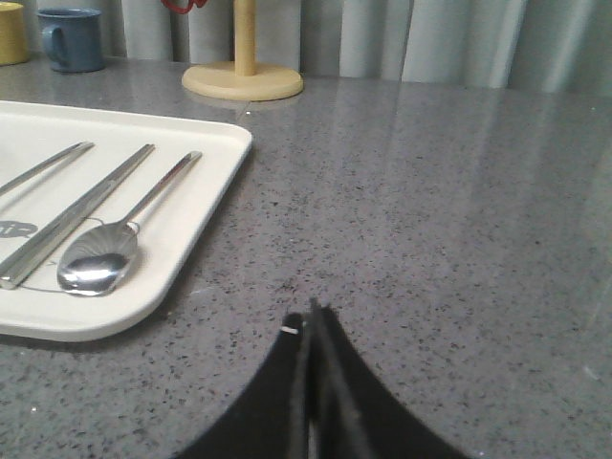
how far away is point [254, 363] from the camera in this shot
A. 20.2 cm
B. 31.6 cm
A

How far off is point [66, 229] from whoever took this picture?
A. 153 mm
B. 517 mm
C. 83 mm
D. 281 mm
D

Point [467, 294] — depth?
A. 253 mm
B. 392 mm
A

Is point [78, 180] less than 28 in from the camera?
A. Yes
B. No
A

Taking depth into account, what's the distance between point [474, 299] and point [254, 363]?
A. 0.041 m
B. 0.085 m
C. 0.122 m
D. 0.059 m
C

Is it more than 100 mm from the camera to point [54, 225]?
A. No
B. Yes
B

